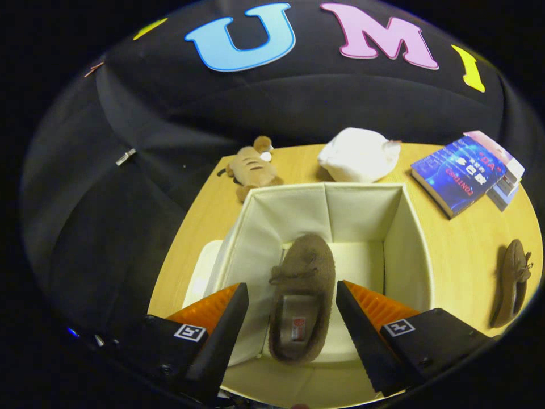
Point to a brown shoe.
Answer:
(304, 295)

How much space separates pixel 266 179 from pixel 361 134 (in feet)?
0.81

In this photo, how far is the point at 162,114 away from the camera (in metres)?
0.56

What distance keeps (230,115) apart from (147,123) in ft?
1.26

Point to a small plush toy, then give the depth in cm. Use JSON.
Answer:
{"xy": [251, 167], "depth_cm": 46.4}

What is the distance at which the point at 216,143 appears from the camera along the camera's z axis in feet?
2.26

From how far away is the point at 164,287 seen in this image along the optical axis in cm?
37.0

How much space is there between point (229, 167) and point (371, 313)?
0.55 m

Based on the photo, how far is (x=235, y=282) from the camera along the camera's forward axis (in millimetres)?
178

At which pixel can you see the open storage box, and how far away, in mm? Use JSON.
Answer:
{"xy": [412, 238], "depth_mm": 146}

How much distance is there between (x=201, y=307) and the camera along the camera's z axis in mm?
99

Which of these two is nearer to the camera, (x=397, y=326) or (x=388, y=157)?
(x=397, y=326)

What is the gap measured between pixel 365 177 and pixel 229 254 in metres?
0.30

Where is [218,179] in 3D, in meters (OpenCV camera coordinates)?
(-0.184, -0.096, 0.609)

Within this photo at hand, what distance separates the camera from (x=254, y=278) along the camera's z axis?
214 millimetres

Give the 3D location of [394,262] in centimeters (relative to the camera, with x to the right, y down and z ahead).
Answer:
(16.4, 9.0, 20.3)

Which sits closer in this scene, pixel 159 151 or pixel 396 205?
pixel 396 205

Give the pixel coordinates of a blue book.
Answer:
(457, 175)

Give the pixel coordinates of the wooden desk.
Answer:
[457,250]

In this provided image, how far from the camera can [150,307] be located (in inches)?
13.47

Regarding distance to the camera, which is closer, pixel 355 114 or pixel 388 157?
pixel 388 157

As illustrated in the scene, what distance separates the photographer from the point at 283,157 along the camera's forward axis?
0.57 metres
